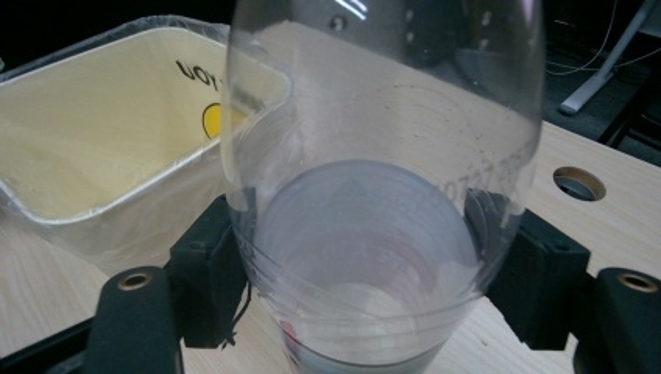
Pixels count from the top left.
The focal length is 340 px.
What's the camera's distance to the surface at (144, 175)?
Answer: 324 millimetres
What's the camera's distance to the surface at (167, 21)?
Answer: 273 millimetres
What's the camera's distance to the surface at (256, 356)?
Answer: 242 millimetres
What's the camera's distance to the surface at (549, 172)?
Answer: 363 millimetres
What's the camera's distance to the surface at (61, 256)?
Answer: 298 millimetres
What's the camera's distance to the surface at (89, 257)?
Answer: 163 millimetres
